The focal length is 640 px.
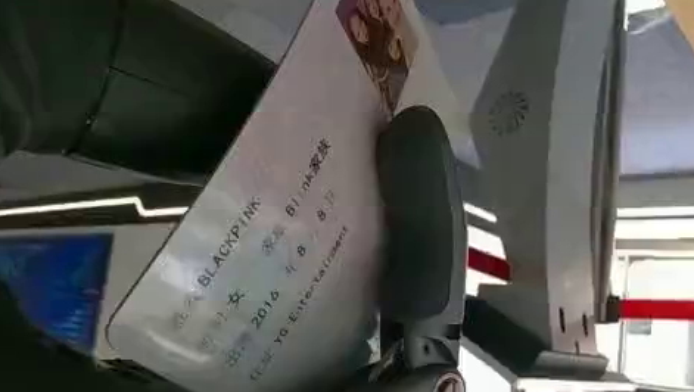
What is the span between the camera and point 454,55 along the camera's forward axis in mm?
2191

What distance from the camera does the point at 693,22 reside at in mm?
440

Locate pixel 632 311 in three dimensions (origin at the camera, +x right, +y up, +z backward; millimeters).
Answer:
(671, -270, -1422)

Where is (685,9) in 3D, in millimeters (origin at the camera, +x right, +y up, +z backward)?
(231, 127, -426)

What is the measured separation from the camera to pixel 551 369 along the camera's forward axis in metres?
1.064

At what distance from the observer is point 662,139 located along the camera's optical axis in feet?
8.470

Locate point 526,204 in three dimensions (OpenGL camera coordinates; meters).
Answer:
(0.346, -0.016, -1.203)

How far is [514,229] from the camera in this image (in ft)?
3.963

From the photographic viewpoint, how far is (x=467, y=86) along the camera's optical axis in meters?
2.415

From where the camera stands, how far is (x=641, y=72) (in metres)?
2.089

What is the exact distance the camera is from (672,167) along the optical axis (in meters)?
2.894

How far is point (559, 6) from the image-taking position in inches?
50.07
